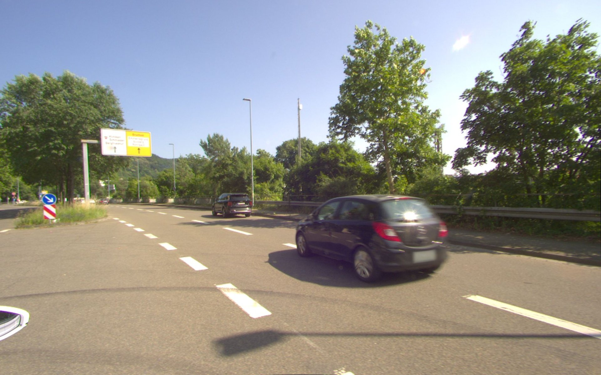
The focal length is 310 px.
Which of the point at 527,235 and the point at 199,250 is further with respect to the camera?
the point at 527,235

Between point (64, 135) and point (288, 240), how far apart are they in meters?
26.8

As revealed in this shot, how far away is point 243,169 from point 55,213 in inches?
707

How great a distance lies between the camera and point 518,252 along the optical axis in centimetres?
757

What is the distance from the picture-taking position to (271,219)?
64.5 ft

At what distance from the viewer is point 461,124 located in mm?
11967

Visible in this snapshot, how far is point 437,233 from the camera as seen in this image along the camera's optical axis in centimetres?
489

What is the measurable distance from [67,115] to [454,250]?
31965 mm

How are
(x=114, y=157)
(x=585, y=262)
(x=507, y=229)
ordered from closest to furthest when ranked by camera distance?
(x=585, y=262) < (x=507, y=229) < (x=114, y=157)

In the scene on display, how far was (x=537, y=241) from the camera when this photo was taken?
848 cm

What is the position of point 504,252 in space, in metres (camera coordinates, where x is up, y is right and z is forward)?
(-1.46, 5.20, 7.85)

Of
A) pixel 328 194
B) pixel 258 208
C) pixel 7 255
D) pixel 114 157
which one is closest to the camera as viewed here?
pixel 7 255

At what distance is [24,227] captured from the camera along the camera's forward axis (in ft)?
52.0

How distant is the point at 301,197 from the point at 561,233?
723 inches

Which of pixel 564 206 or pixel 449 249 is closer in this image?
pixel 449 249

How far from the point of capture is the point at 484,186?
446 inches

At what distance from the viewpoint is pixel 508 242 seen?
334 inches

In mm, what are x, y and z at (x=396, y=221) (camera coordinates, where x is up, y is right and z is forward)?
(-422, 1477, 4769)

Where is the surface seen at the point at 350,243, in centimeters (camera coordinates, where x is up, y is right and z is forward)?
(-89, 90, 561)

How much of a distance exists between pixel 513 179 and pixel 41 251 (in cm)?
1531

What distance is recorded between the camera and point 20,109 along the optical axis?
25.8 meters

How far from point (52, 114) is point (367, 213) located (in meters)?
32.3
